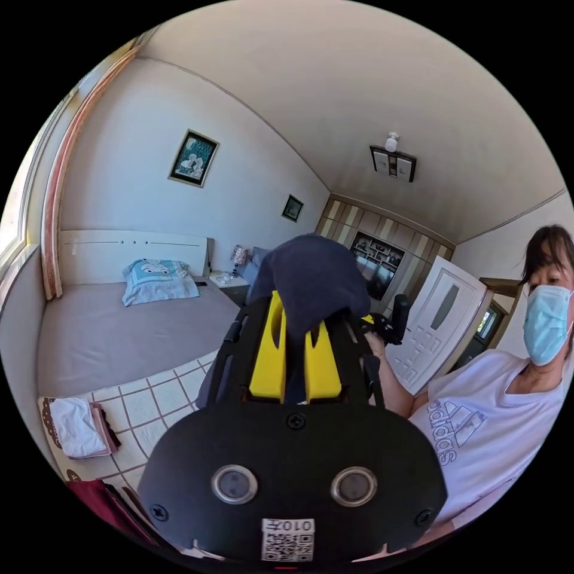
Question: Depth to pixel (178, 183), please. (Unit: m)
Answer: Looks like 1.389 metres.

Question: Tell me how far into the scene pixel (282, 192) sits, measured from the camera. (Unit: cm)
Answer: Somewhere near 264.9 centimetres.

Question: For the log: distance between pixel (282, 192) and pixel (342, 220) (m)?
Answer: Roughly 1.864 metres.

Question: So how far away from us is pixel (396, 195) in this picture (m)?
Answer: It's roughly 2.387 metres from the lens.

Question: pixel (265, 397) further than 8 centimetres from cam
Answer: no

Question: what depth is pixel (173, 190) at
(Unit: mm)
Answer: Roughly 1387 millimetres.

